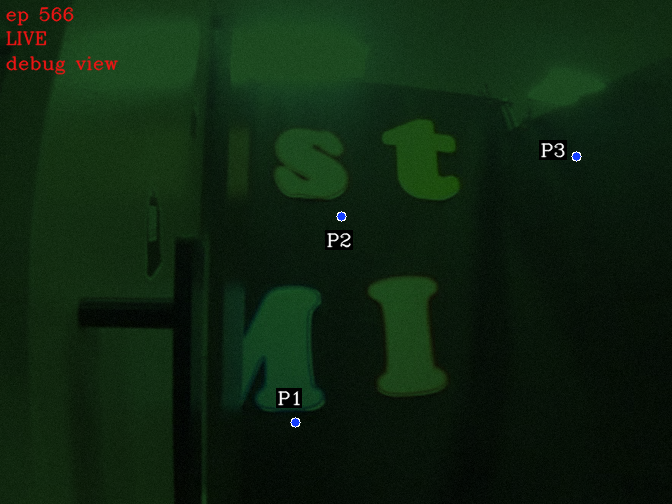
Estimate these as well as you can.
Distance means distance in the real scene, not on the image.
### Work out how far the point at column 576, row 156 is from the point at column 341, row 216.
61.7 centimetres.

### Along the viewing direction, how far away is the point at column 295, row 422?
106.7 centimetres.

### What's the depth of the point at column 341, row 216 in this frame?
123.3 centimetres.

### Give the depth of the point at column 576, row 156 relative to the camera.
112.1 centimetres.

